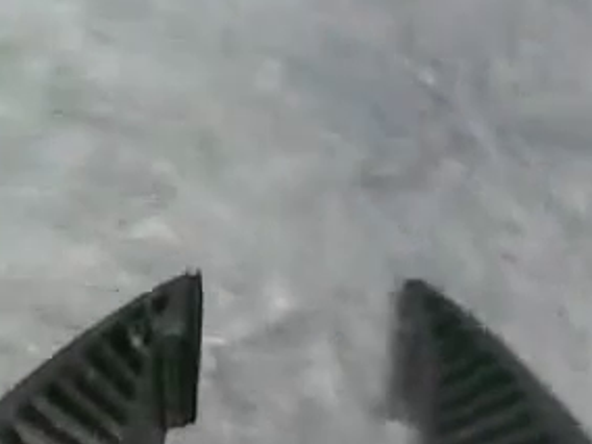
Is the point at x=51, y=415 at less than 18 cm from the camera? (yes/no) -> yes
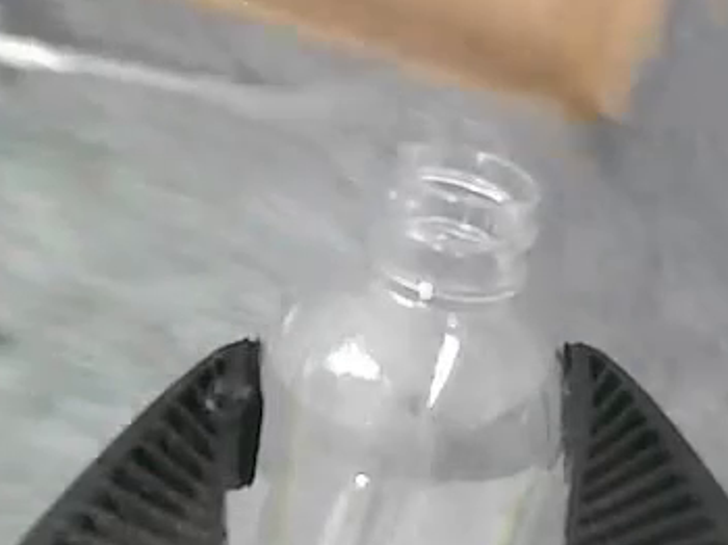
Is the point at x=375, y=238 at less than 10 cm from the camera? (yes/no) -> no
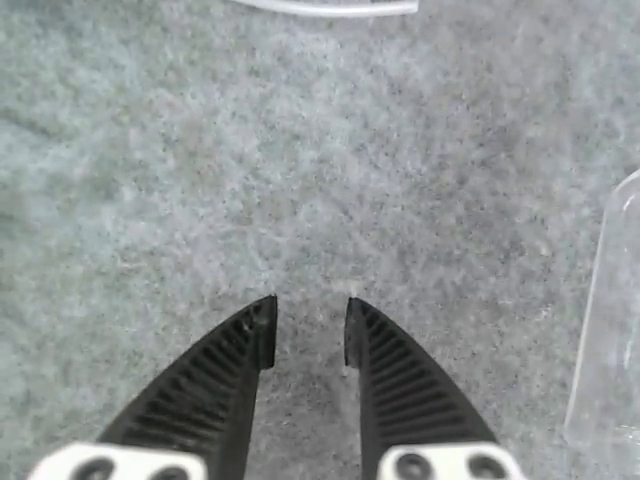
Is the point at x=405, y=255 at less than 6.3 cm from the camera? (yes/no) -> no
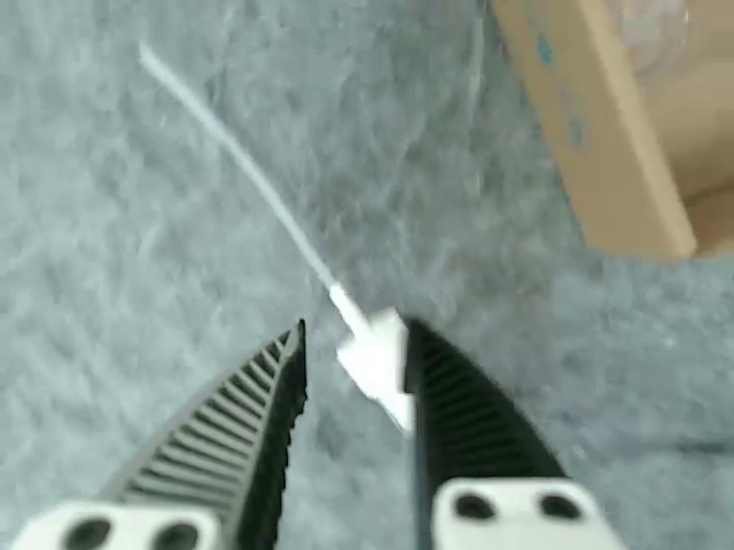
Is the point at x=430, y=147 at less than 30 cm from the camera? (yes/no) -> yes
